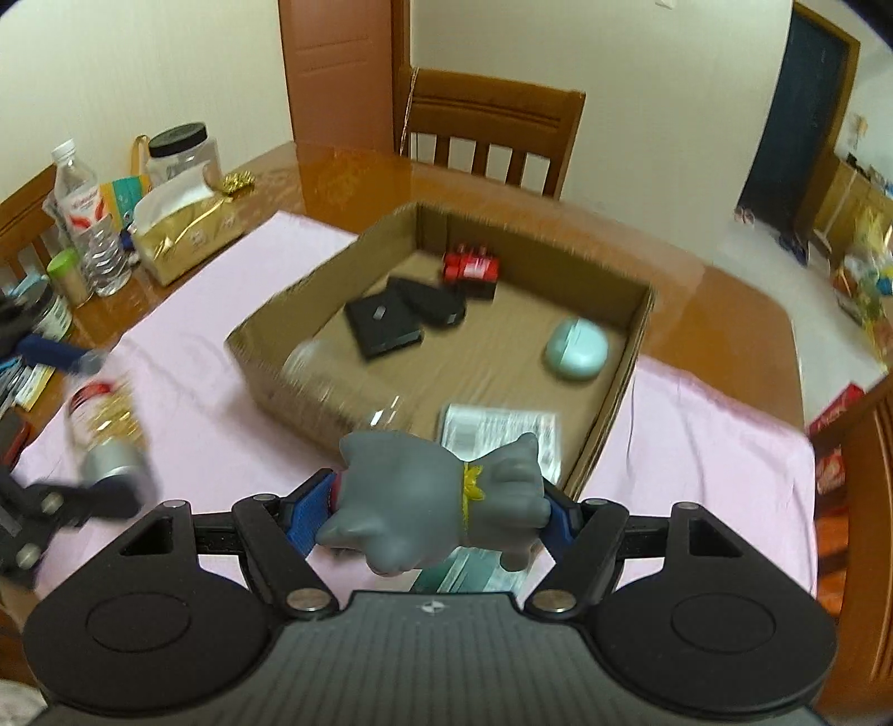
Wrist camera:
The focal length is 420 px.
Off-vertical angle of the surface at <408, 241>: 5 degrees
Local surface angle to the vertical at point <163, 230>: 64 degrees
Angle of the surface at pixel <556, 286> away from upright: 4 degrees
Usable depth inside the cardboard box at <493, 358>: 2 in
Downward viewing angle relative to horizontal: 50 degrees
